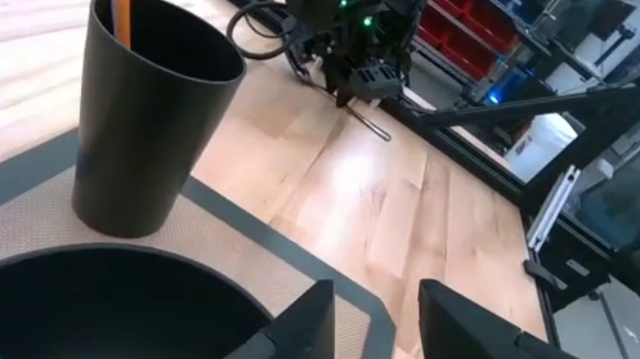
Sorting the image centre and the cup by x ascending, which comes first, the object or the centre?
the object
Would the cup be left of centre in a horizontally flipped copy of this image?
no
